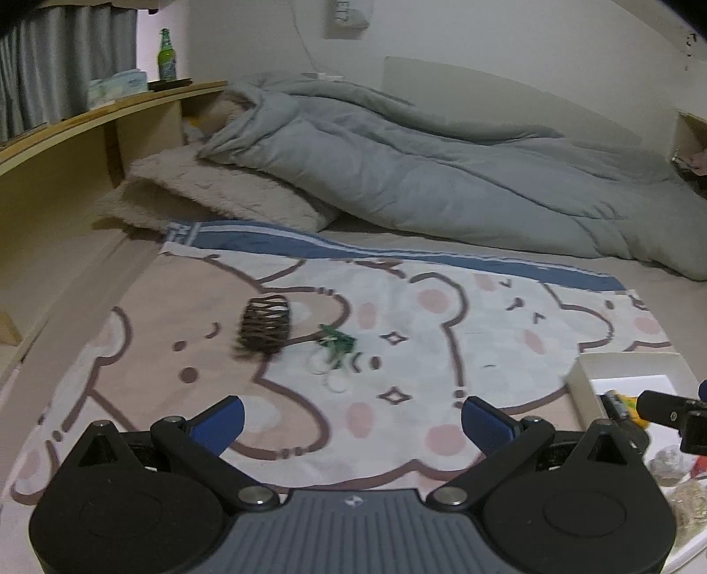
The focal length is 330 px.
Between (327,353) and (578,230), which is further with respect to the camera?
(578,230)

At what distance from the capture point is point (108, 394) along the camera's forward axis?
297 mm

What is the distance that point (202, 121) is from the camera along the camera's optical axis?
0.951 m

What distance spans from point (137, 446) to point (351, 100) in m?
0.905

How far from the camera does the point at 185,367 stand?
14.26 inches

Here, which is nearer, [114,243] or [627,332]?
[627,332]

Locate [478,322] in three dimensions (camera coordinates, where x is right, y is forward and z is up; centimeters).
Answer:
(18.5, 46.3, 0.0)

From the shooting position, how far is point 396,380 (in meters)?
0.389

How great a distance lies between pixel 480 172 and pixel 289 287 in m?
0.520

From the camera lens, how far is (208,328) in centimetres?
41.9

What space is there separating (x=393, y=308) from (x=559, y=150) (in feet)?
2.845

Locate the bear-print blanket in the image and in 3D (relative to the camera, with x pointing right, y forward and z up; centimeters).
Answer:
[442,318], at (12.9, 46.6, 0.5)

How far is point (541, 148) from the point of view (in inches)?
32.13

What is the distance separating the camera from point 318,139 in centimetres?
58.6

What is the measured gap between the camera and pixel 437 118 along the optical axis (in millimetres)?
784

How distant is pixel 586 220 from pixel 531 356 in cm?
50.5

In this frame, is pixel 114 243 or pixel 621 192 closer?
pixel 114 243

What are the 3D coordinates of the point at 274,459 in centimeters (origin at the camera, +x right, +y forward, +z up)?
(-7.7, 29.8, -13.5)
